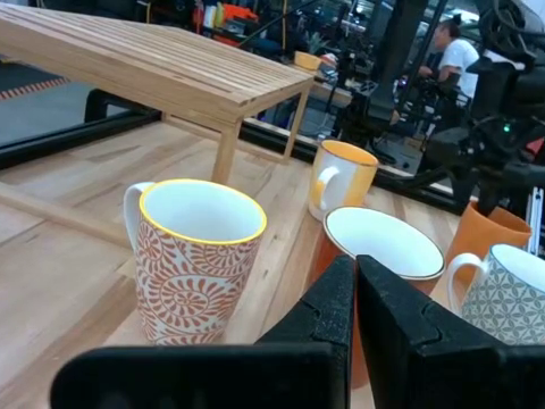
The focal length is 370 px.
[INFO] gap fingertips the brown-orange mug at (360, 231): 17.6 centimetres
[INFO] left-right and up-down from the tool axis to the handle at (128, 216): 15.9 centimetres left and 4.7 centimetres down
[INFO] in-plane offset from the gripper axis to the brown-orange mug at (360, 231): 2.0 centimetres right and 5.8 centimetres down
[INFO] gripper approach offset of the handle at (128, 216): 16.8 centimetres
